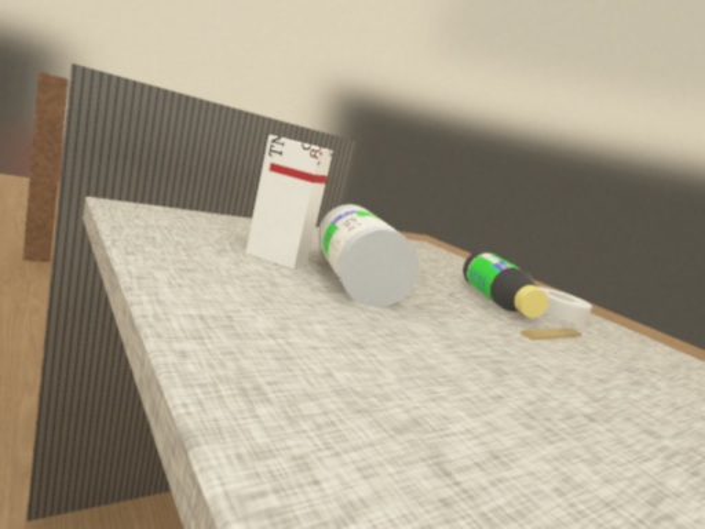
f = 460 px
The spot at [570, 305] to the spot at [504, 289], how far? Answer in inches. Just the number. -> 3.9
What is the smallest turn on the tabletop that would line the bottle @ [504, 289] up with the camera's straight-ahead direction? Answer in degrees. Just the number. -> 13
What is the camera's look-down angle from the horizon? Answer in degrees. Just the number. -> 13
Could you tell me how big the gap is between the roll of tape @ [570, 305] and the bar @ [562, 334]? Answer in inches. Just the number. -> 1.9
